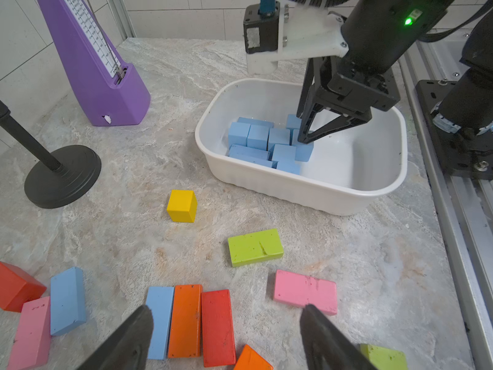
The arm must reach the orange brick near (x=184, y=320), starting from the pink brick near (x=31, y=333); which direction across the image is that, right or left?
right

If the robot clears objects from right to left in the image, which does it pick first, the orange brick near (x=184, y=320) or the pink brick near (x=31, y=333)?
the orange brick

